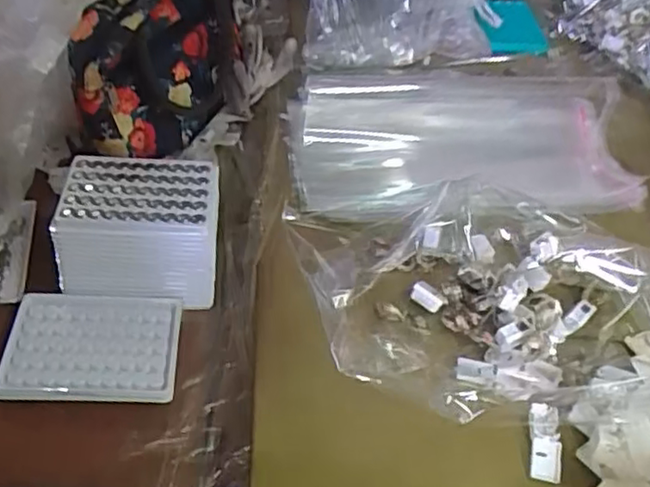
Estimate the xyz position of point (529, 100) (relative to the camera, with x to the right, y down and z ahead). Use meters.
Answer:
(0.221, -0.155, 0.719)

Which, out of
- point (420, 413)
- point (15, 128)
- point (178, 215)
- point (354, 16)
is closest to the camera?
point (420, 413)

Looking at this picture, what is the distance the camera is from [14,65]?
55.4 cm

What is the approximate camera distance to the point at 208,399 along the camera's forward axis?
498 millimetres

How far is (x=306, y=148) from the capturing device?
2.138 feet

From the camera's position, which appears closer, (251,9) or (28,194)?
(28,194)

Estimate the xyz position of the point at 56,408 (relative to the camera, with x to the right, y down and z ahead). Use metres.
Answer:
(-0.202, 0.124, 0.478)

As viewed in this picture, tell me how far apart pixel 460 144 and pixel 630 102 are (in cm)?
28.0

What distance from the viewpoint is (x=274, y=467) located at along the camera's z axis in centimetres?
42.9

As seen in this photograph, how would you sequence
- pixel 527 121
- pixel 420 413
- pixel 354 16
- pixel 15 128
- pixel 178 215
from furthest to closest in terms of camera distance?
1. pixel 354 16
2. pixel 527 121
3. pixel 15 128
4. pixel 178 215
5. pixel 420 413

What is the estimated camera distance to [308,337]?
0.493 metres

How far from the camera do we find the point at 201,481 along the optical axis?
1.497 feet

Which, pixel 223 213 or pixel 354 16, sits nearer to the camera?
pixel 223 213

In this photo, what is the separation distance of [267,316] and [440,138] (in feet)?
0.943

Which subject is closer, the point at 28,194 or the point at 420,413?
the point at 420,413

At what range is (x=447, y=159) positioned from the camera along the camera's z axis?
67.3 cm

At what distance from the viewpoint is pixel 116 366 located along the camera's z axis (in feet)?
1.623

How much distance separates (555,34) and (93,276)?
682mm

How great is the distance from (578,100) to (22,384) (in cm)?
62.4

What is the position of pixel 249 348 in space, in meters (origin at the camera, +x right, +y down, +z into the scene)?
(-0.062, 0.086, 0.525)

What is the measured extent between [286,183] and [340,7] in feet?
0.947

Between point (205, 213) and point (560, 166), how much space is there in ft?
1.230

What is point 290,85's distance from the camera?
0.755 metres
